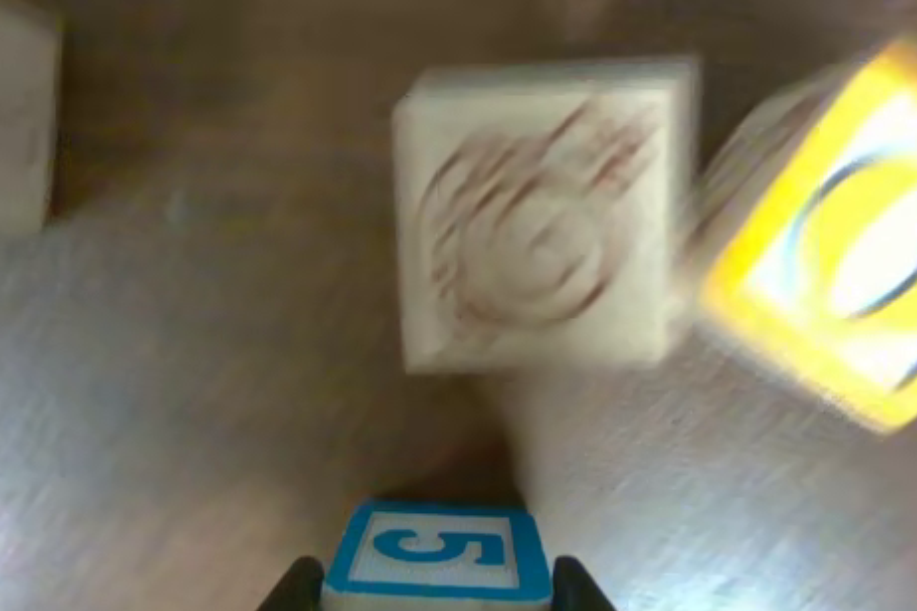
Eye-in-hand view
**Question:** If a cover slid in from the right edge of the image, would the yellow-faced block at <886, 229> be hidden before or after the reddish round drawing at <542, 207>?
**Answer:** before

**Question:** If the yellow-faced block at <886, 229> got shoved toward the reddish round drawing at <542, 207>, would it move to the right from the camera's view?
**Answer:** no

